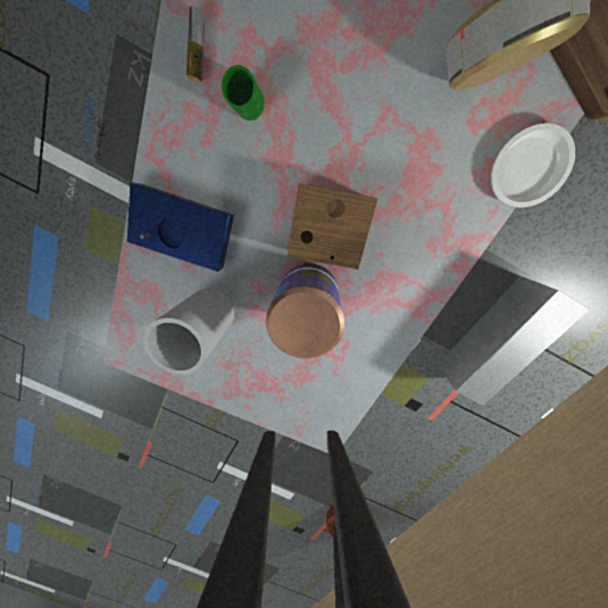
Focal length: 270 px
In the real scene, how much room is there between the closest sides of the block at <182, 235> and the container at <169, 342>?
1.2in

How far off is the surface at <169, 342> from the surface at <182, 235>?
5.0in

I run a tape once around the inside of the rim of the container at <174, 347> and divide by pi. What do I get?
2.2in

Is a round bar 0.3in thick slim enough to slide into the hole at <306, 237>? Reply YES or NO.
YES

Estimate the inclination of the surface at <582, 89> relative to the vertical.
0°

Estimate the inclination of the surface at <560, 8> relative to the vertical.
82°

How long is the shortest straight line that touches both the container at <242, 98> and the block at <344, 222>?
3.1in

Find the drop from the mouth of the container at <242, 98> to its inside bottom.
1.4in

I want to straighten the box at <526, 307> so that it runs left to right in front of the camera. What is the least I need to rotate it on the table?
61°

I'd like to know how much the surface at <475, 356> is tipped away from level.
90°

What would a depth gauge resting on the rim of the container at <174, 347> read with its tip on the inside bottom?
3.9in

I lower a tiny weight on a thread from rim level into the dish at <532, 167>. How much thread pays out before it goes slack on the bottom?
0.4in

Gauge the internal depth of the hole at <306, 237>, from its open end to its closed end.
0.6in

